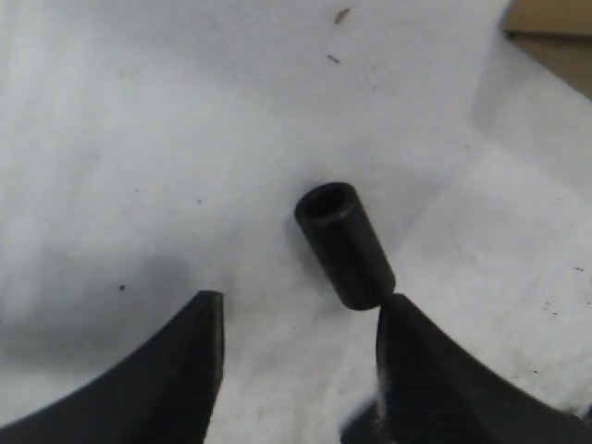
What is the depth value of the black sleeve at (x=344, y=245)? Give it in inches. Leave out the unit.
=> 4.6
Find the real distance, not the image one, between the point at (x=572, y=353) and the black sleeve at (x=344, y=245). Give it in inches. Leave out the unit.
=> 6.0
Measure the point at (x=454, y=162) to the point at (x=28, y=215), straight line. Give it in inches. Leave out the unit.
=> 4.6
